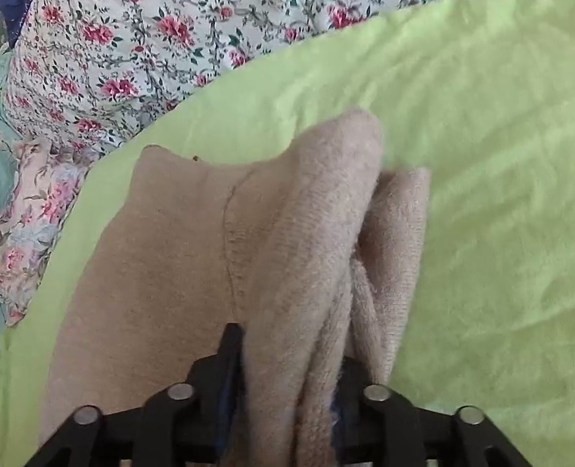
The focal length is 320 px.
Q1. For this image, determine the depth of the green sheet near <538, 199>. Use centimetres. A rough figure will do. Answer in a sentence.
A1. It's about 10 centimeters away.

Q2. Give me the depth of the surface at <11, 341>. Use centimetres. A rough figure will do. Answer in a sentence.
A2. The depth is 47 centimeters.

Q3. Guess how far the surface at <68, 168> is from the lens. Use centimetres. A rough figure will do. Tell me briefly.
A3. Looks like 57 centimeters.

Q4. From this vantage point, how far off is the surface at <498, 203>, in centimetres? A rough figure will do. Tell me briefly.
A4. 11 centimeters.

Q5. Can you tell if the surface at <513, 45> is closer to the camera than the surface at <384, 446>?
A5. nope

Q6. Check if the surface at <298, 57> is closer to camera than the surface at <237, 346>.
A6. nope

